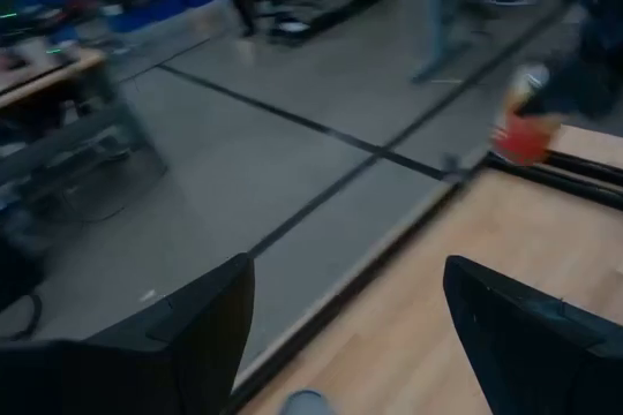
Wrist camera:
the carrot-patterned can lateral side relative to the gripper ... right
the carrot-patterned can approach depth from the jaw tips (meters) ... 0.330
